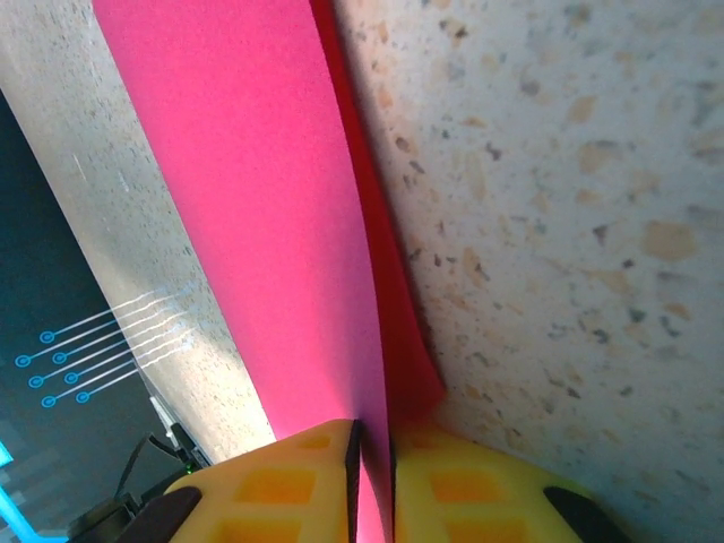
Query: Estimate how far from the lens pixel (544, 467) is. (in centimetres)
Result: 6.6 cm.
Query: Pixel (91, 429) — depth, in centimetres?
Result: 69.4 cm.
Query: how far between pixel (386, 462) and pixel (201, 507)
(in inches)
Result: 1.6 in.
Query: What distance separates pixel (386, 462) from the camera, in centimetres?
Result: 8.8 cm.
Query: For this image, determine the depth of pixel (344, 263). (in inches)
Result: 3.2 in.
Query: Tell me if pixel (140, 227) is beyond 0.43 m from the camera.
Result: No.
